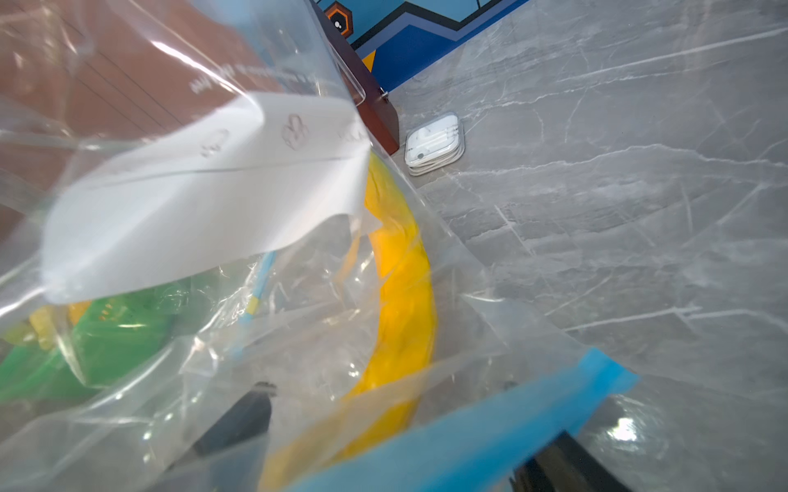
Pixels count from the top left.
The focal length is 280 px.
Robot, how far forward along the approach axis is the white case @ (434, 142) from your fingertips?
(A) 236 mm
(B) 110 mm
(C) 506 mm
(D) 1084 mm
A
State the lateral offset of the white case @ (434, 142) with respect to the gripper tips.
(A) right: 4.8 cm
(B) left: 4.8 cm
A
